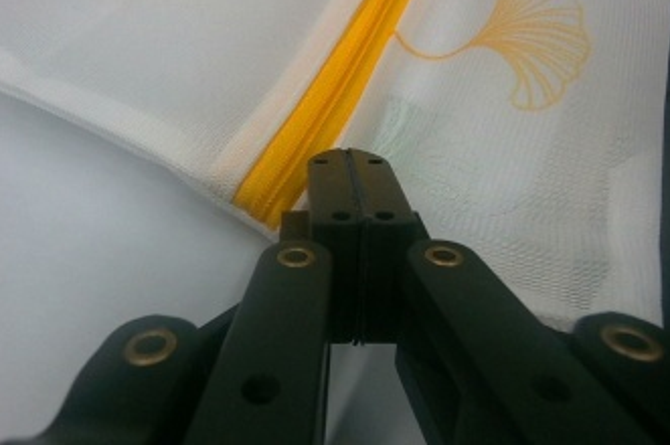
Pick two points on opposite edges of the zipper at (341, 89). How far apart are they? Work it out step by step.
Actual span ≈ 1.3 cm
Endpoints: (319, 74), (358, 100)
Apparent span = √((358 − 319)² + (100 − 74)²) = 47 px
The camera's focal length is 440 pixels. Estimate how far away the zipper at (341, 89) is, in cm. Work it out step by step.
Depth = focal length × actual span ÷ apparent span = 440 × 1.3 ÷ 47 = 12.2 cm
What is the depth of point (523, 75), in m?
0.130
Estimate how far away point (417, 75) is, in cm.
12.9
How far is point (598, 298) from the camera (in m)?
0.092
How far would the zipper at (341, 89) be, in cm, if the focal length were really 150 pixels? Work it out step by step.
Depth = focal length × actual span ÷ apparent span = 150 × 1.3 ÷ 47 = 4.1 cm
